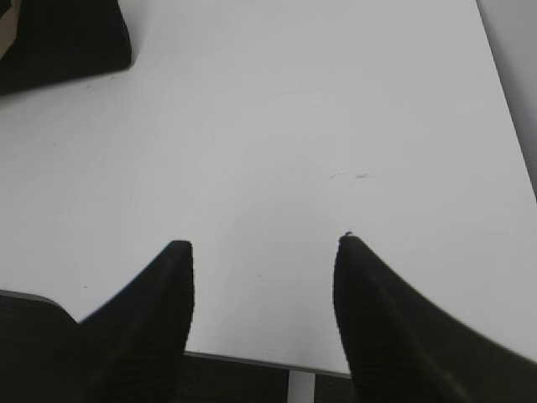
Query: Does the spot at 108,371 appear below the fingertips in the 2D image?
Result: Yes.
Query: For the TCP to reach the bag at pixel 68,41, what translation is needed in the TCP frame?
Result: Move 17.7 centimetres to the left, 3.6 centimetres up and 31.1 centimetres forward.
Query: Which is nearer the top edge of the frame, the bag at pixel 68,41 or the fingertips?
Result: The bag at pixel 68,41 is closer to the top edge than the fingertips.
